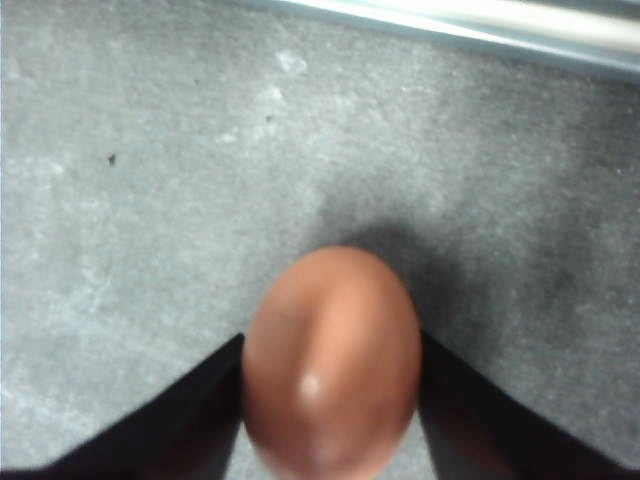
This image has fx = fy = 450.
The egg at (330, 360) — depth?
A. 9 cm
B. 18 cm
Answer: A.
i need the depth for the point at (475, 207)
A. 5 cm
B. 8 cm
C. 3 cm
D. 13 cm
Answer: D.
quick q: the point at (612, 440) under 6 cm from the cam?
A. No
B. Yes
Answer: A.
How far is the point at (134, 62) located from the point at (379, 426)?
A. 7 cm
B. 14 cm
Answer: B.
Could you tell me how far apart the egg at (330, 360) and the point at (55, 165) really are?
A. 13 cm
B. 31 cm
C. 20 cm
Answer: A.
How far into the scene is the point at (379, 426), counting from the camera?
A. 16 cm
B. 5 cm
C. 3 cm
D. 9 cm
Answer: D.
